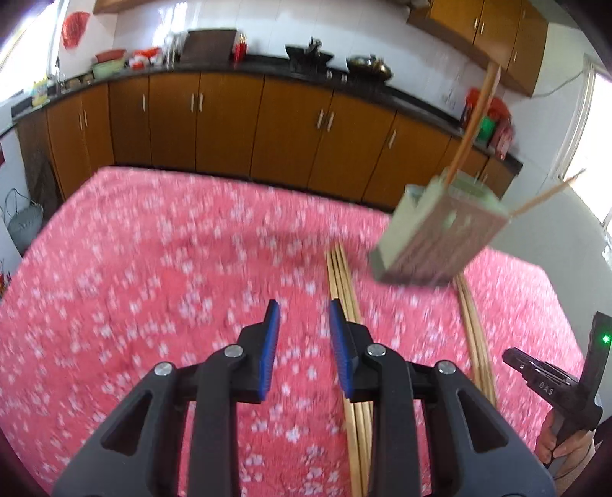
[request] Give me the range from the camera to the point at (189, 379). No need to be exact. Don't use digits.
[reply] Seven centimetres.
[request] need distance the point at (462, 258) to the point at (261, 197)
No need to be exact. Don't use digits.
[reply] Twenty-nine centimetres.
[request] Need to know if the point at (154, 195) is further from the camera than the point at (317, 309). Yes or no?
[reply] Yes.
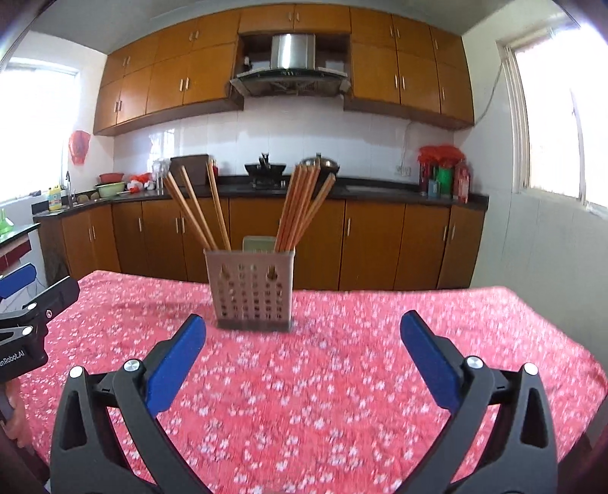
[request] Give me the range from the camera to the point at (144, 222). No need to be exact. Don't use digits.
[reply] One hundred fifty-three centimetres.
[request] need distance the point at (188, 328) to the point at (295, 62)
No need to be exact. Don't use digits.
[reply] One hundred ninety-six centimetres.
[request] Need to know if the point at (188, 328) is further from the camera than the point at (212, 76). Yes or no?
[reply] No.
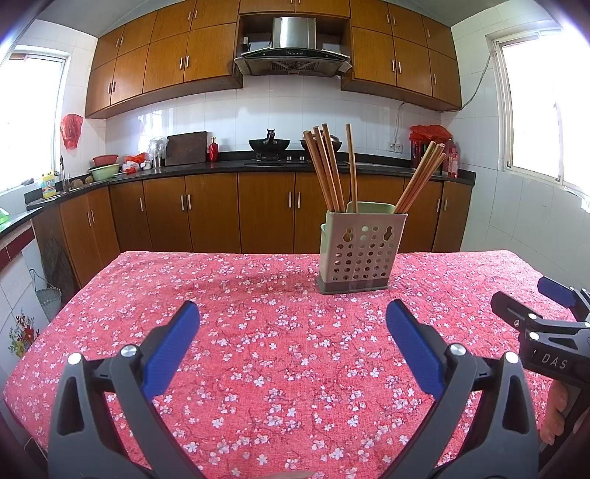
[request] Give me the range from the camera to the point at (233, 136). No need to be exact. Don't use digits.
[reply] One hundred eighty-four centimetres.
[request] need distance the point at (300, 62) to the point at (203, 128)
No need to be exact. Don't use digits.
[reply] One hundred five centimetres.
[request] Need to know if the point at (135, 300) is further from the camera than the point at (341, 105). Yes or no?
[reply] No.
